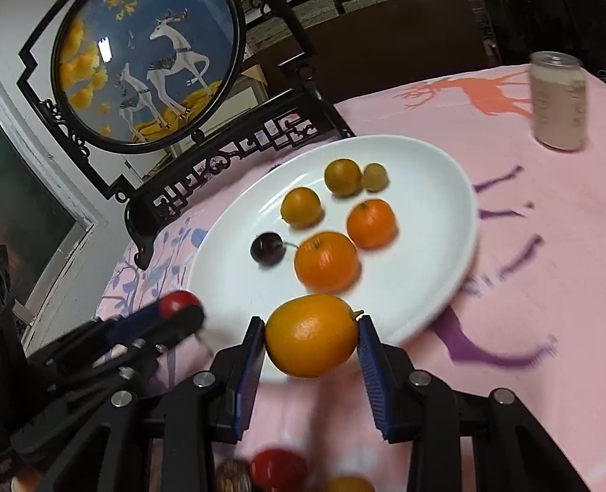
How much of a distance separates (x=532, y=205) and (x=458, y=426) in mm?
197

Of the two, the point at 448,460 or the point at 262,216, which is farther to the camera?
the point at 262,216

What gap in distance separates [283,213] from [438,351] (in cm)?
17.8

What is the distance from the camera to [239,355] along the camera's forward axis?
9.1 centimetres

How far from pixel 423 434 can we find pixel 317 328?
61mm

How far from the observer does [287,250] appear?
0.27m

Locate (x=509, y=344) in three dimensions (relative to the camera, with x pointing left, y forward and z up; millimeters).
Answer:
(-117, 127, -56)

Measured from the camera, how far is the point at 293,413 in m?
0.16

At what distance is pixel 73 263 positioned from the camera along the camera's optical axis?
95.7 cm

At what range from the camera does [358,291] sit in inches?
7.82

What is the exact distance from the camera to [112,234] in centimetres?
111.7

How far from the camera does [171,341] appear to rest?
0.14m

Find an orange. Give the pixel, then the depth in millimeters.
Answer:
(311, 336), 107 millimeters

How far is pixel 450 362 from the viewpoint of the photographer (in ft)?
0.46

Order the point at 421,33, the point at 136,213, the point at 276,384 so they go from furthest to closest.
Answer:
the point at 421,33 → the point at 136,213 → the point at 276,384

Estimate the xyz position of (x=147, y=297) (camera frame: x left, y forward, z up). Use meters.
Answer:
(0.215, 0.352, -0.070)

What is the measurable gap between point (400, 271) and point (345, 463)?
5.17 inches

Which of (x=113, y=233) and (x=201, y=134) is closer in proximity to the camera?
(x=201, y=134)

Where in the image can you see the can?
(558,101)
